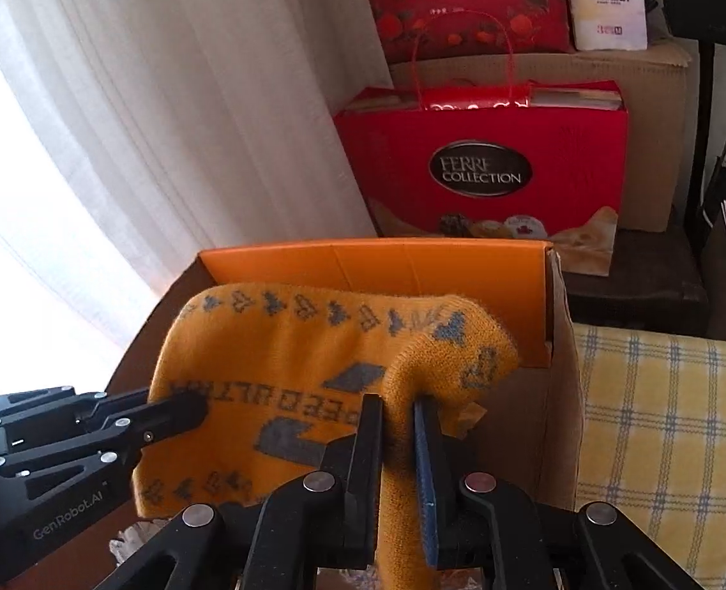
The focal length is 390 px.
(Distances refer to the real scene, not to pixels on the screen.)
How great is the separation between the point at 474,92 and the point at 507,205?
0.137 metres

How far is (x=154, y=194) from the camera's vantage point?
23.7 centimetres

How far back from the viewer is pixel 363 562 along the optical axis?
60 millimetres

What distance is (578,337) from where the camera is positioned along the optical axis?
222 millimetres

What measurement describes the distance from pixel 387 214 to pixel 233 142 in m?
0.253

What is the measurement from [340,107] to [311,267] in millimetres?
306

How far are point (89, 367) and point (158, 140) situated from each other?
233mm

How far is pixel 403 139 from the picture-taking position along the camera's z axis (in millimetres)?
416

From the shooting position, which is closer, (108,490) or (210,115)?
(108,490)

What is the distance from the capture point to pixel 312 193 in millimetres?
372

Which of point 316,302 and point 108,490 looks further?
point 316,302

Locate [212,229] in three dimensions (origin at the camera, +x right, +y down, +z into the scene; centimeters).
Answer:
(-12.4, -5.4, 30.4)

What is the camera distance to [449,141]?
15.51 inches

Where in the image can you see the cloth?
[303,352]

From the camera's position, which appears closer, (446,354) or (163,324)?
(446,354)

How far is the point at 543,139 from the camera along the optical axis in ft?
1.122

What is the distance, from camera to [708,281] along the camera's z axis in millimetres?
394

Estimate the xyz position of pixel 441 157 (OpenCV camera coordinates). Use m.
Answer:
(0.086, -0.154, 0.414)

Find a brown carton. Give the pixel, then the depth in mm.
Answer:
[654, 103], 319 mm
